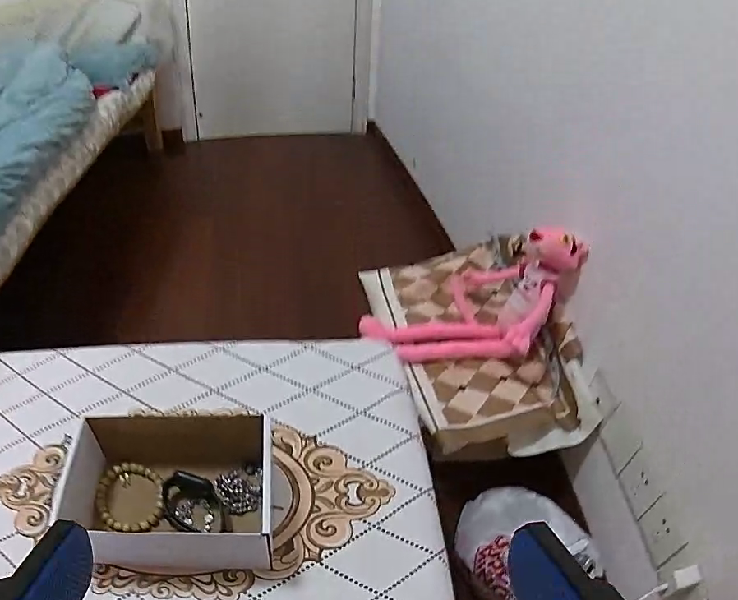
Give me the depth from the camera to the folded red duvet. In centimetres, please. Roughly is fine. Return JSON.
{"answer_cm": null}

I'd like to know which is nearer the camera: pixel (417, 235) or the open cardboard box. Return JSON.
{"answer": "open cardboard box"}

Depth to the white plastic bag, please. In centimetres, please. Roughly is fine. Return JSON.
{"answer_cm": 81}

